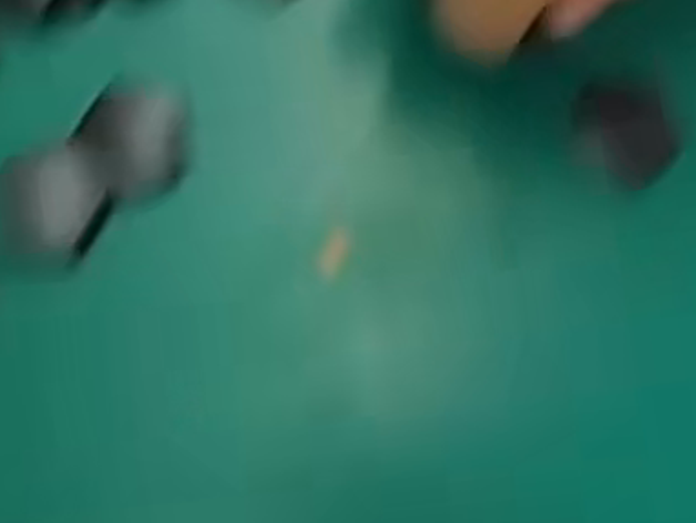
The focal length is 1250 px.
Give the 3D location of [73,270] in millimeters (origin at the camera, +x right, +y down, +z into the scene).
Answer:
(-45, 1, 211)

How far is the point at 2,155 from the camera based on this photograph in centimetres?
21.3

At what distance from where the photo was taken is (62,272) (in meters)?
0.211

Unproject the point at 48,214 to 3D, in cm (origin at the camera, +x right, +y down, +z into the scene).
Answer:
(-4.9, -0.8, 21.2)

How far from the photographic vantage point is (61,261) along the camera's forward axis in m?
0.211

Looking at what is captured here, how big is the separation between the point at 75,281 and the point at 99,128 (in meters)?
0.026

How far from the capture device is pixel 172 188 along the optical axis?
8.44 inches

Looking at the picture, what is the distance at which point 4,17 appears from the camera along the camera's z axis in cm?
22.2

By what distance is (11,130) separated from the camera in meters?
0.215

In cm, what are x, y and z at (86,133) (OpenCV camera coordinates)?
(-4.3, -2.2, 21.4)

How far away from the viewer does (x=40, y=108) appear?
215mm

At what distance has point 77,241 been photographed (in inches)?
8.34

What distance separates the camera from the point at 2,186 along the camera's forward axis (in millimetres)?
212
